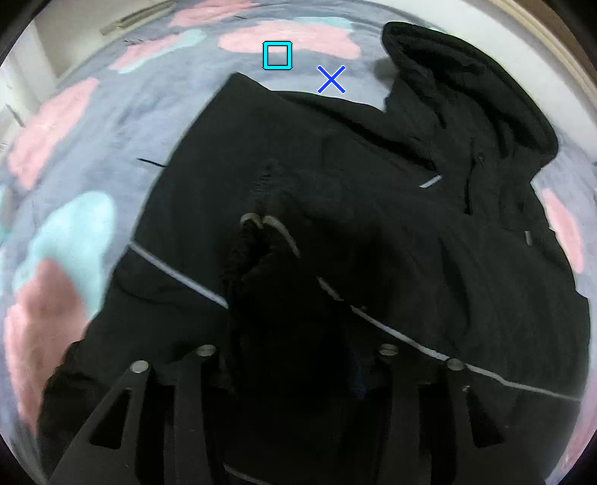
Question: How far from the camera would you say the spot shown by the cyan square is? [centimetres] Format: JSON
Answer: {"result_cm": 26.2}

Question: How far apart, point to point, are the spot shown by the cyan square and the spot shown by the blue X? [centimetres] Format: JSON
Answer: {"result_cm": 11.2}

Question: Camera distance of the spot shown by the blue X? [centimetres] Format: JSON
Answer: {"result_cm": 22.9}

